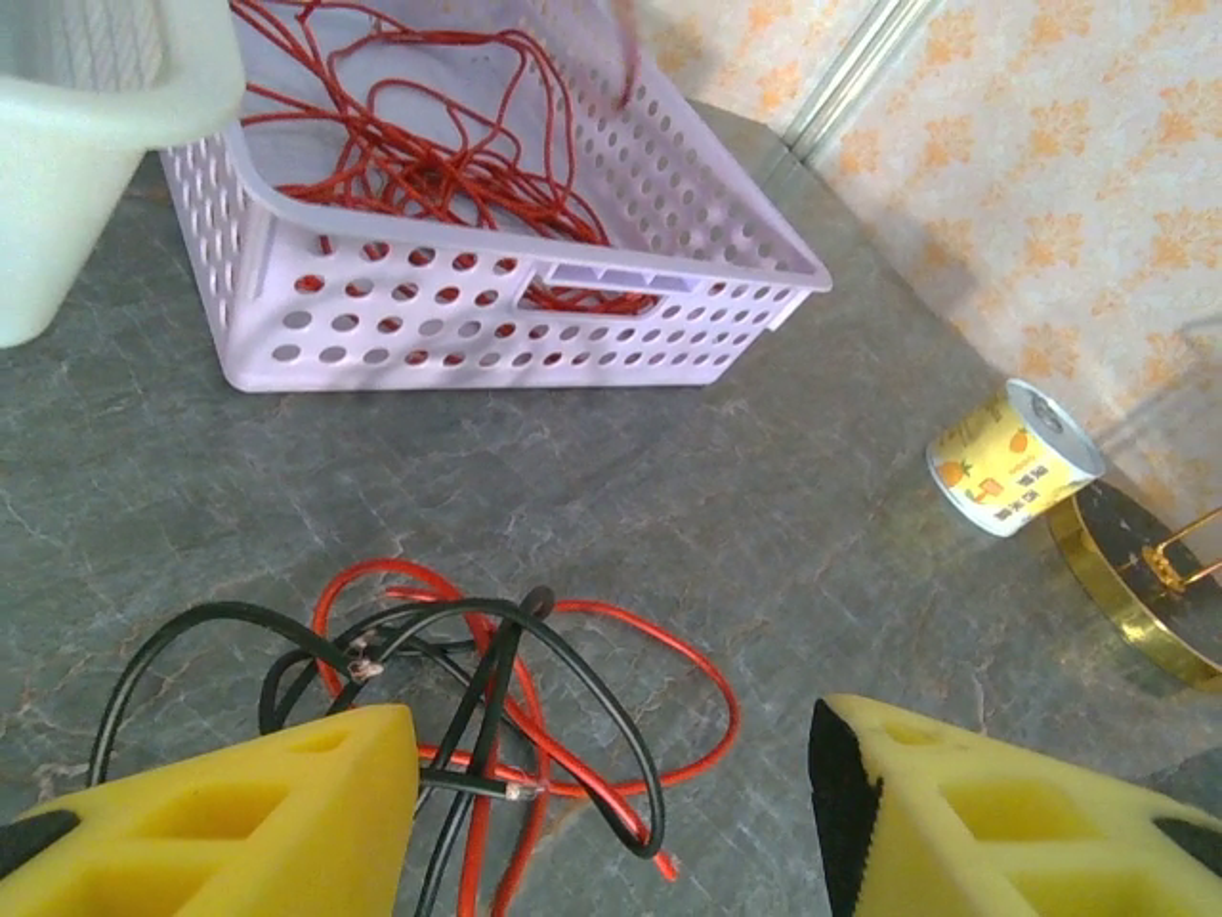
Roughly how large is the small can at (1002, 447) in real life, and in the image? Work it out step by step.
Actual size ≈ 6.9 cm
Opposite edges: (974, 411), (1049, 507)
Apparent size = √((1049 - 974)² + (507 - 411)²) = 122 px
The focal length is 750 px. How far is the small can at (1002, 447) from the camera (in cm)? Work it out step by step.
Distance from the camera = focal length × actual size / apparent size = 750 × 6.9 / 122 = 42.4 cm
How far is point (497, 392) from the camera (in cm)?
30.8
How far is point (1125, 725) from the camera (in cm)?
38.8
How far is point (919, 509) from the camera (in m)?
0.424
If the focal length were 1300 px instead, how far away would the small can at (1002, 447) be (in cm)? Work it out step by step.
Distance from the camera = focal length × actual size / apparent size = 1300 × 6.9 / 122 = 73.5 cm
